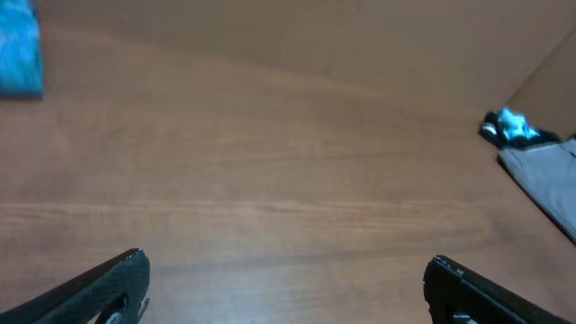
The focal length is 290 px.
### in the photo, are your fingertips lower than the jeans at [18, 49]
Yes.

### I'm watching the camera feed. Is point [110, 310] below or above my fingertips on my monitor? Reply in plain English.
In the image, point [110, 310] is below the fingertips.

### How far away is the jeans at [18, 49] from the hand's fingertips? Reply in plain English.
Distance from the claw tips to the jeans at [18, 49] is estimated at 0.396 metres.

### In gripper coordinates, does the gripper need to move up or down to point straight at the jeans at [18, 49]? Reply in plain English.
For pointing at the jeans at [18, 49], the required vertical shift in the gripper frame is up.

